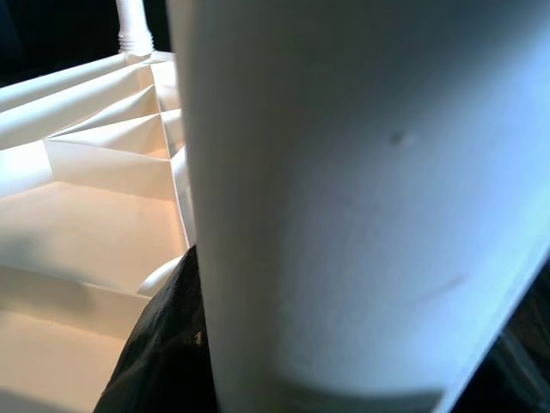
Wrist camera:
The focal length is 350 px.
**What is the distance between the camera and the surface at [341, 127]?**
0.047 m

**Could you check if the surface at [150, 332] is closer to the camera than 0.03 m? Return a boolean.**
false

**What's the distance from my viewpoint to the surface at [470, 58]?**
0.044 m

**Range to the surface at [345, 176]?**
0.049 m

**What's the distance from my viewpoint to the surface at [413, 44]?**
0.043 m

**Depth estimate for the surface at [247, 69], please.**
0.048 m

